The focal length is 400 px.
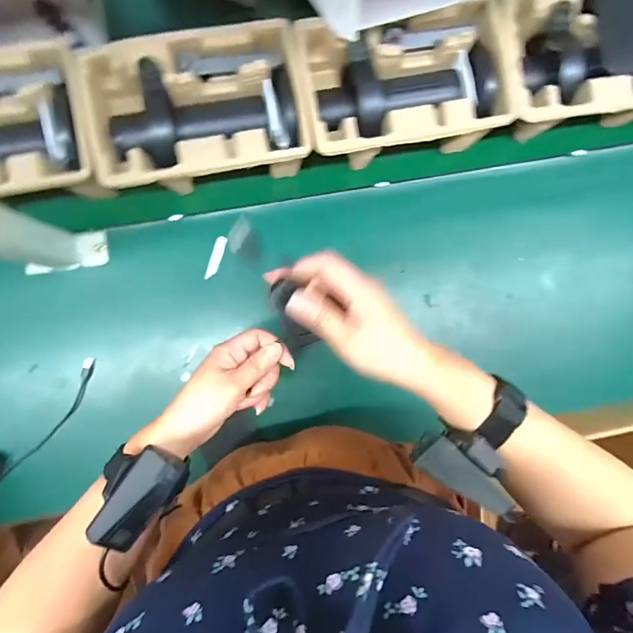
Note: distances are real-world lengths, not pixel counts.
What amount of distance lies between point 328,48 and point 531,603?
500mm

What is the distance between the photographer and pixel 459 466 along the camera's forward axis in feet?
0.94

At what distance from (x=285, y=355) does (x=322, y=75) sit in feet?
1.12

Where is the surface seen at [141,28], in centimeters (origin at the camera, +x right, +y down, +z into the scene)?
(-25.3, -41.8, 58.3)

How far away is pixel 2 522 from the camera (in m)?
0.52

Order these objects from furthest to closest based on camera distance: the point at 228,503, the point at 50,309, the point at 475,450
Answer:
1. the point at 50,309
2. the point at 228,503
3. the point at 475,450

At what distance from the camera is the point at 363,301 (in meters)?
0.30

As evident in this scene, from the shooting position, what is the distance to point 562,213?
1.848ft

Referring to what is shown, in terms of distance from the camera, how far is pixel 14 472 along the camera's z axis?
0.51 meters

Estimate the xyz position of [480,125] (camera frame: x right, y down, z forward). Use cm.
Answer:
(18.5, -21.5, 45.3)

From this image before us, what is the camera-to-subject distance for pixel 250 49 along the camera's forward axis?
1.461 ft

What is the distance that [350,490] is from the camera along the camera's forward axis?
0.34 meters

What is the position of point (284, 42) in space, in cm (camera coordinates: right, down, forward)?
(-3.5, -29.7, 43.7)

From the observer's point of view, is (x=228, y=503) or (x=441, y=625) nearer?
(x=441, y=625)

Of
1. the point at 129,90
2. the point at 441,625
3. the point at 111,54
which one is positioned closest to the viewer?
the point at 441,625

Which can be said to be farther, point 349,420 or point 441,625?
point 349,420

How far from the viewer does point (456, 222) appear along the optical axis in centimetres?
56.2

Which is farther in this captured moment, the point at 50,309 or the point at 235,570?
the point at 50,309

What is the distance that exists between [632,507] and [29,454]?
2.087 feet

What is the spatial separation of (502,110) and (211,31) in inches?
12.98

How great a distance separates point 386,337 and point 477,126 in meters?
0.30

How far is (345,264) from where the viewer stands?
0.991 feet

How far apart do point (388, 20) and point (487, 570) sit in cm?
51.2
